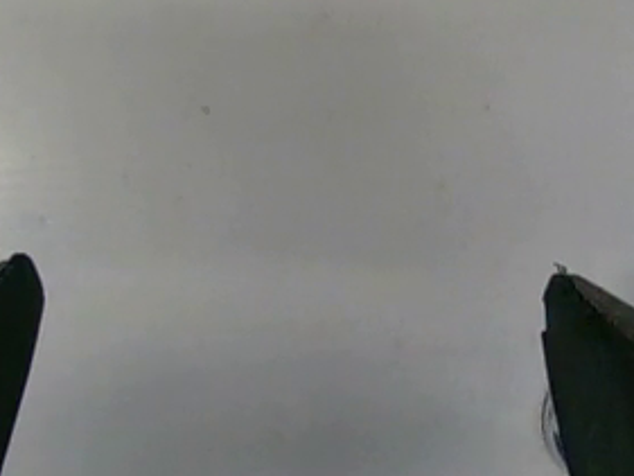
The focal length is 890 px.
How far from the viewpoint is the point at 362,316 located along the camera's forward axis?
365 millimetres

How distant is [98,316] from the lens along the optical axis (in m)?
0.334

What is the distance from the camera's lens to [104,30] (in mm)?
338

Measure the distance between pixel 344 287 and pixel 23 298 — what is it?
224mm

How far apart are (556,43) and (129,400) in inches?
9.45

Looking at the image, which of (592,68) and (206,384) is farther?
(592,68)

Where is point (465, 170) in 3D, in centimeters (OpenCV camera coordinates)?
(6.4, -2.9, 38.0)

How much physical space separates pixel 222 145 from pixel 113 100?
0.045 metres

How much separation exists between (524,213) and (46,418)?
21.4 centimetres

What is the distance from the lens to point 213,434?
1.133 ft

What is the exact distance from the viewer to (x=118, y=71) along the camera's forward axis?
1.112ft

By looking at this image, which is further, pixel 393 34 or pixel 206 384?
pixel 393 34

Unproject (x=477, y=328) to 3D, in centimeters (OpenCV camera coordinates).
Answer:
(6.8, 3.8, 37.9)

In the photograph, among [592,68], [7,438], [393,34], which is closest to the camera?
[7,438]

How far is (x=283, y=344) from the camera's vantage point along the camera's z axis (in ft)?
1.163

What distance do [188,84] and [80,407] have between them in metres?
0.129

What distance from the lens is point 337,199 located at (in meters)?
0.363

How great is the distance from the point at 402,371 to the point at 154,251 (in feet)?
0.371

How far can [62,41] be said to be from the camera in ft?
1.092

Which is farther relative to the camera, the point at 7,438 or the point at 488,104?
the point at 488,104

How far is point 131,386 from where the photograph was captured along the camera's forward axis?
337 mm

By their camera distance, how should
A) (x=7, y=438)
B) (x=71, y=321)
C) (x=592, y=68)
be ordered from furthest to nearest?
(x=592, y=68) > (x=71, y=321) > (x=7, y=438)

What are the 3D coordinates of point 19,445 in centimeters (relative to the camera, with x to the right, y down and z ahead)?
(-10.8, 7.5, 32.5)
